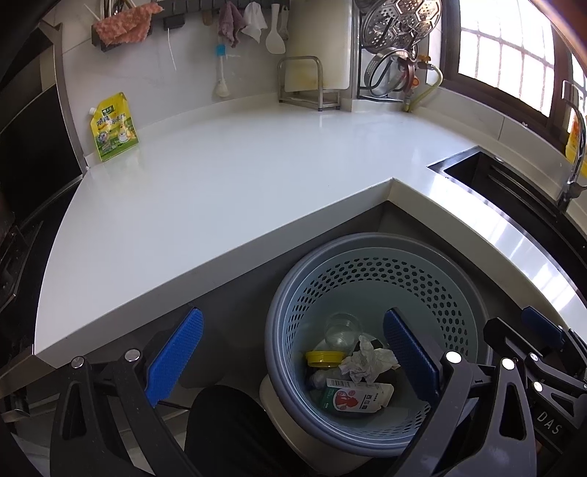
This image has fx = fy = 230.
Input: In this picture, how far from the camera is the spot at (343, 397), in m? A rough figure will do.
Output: 0.30 meters.
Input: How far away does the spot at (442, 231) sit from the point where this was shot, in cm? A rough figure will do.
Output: 24 centimeters.
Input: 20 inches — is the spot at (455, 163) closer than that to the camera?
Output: Yep.
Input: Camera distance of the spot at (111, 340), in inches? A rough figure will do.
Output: 6 inches.
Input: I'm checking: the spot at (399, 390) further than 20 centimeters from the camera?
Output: Yep.
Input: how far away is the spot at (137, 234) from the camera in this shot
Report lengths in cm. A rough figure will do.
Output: 20 centimeters.
